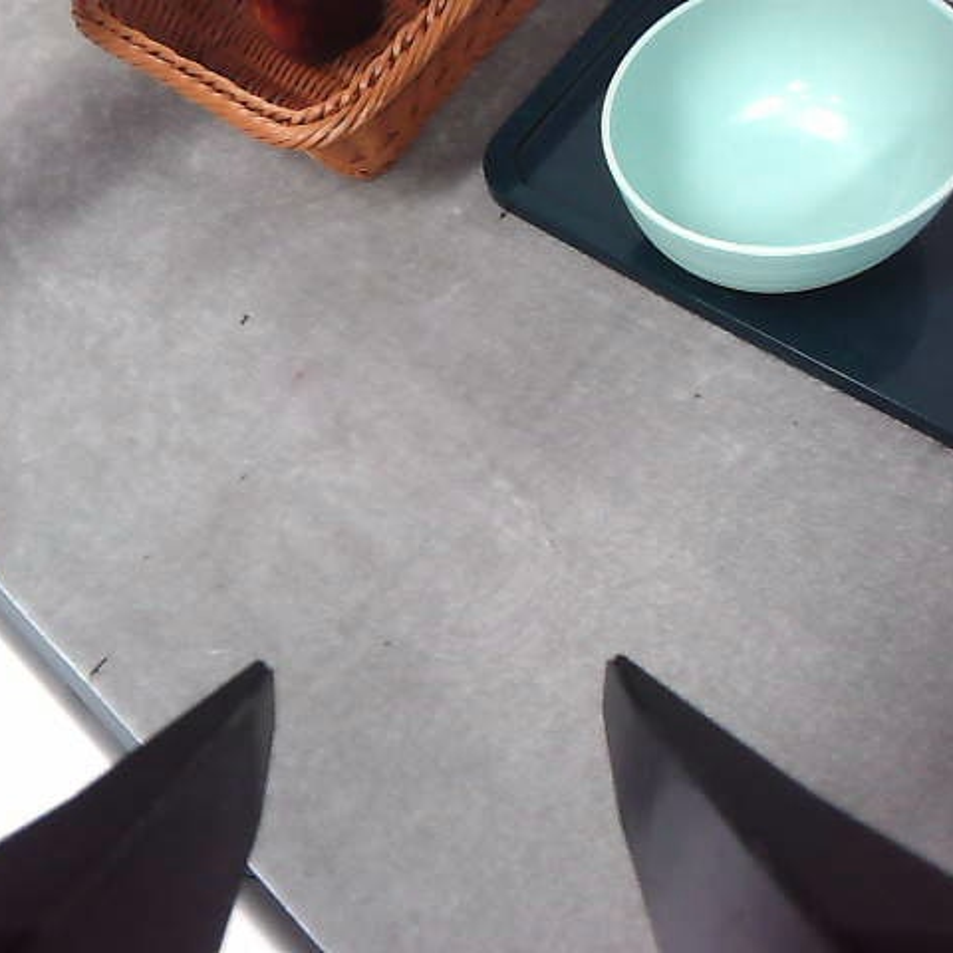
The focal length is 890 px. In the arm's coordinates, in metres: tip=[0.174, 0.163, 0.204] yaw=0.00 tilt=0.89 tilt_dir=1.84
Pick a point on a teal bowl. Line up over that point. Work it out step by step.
Teal bowl: at (787, 137)
Going straight down, the gripper lands at: (614, 828)
Gap right in the picture: about 0.089 m
Gap up in the picture: about 0.249 m
Picture right, in the arm's axes = (cos(yaw), sin(yaw)) = (cos(0.00), sin(0.00)) = (1.000, 0.000)
Picture up, in the arm's axes = (-sin(yaw), cos(yaw)) = (0.000, 1.000)
Move = gap right * picture right + gap up * picture up = 0.089 * (1.000, 0.000) + 0.249 * (0.000, 1.000) = (0.089, 0.249) m
New position = tip + move = (0.174, 0.163) + (0.089, 0.249) = (0.263, 0.412) m
Length of the move = sqrt(0.089^2 + 0.249^2) = 0.264 m
Lined up before moving (within 0.02 m)? 0.264 >= 0.02, so no
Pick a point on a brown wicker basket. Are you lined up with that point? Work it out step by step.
Brown wicker basket: at (360, 108)
Going straight down, the gripper lands at: (614, 828)
Gap right in the picture: about -0.066 m
Gap up in the picture: about 0.250 m
Picture right, in the arm's axes = (cos(yaw), sin(yaw)) = (cos(0.00), sin(0.00)) = (1.000, 0.000)
Picture up, in the arm's axes = (-sin(yaw), cos(yaw)) = (0.000, 1.000)
Move = gap right * picture right + gap up * picture up = -0.066 * (1.000, 0.000) + 0.250 * (0.000, 1.000) = (-0.066, 0.250) m
New position = tip + move = (0.174, 0.163) + (-0.066, 0.250) = (0.108, 0.413) m
Length of the move = sqrt((-0.066)^2 + 0.250^2) = 0.259 m
Lined up (within 0.02 m)? 0.259 >= 0.02, so no
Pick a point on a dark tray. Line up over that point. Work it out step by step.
Dark tray: at (942, 336)
Going straight down, the gripper lands at: (614, 828)
Gap right in the picture: about 0.124 m
Gap up in the picture: about 0.155 m
Picture right, in the arm's axes = (cos(yaw), sin(yaw)) = (cos(0.00), sin(0.00)) = (1.000, 0.000)
Picture up, in the arm's axes = (-sin(yaw), cos(yaw)) = (0.000, 1.000)
Move = gap right * picture right + gap up * picture up = 0.124 * (1.000, 0.000) + 0.155 * (0.000, 1.000) = (0.124, 0.155) m
New position = tip + move = (0.174, 0.163) + (0.124, 0.155) = (0.298, 0.318) m
Length of the move = sqrt(0.124^2 + 0.155^2) = 0.198 m
Lined up before moving (within 0.02 m)? 0.198 >= 0.02, so no
